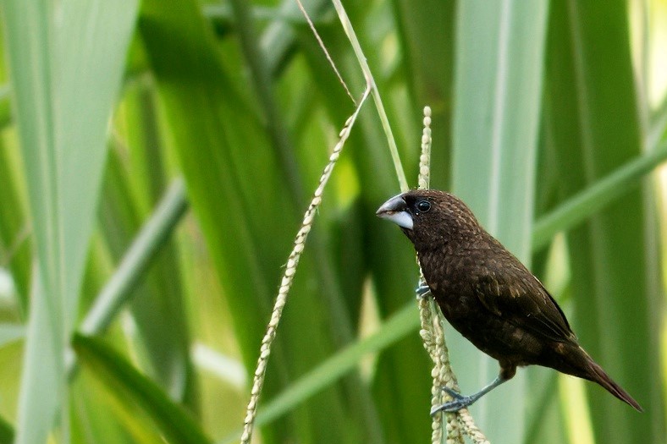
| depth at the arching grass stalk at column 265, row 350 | 0.375 m |
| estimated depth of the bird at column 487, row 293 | 0.494 m |
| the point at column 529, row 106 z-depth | 0.518 m |
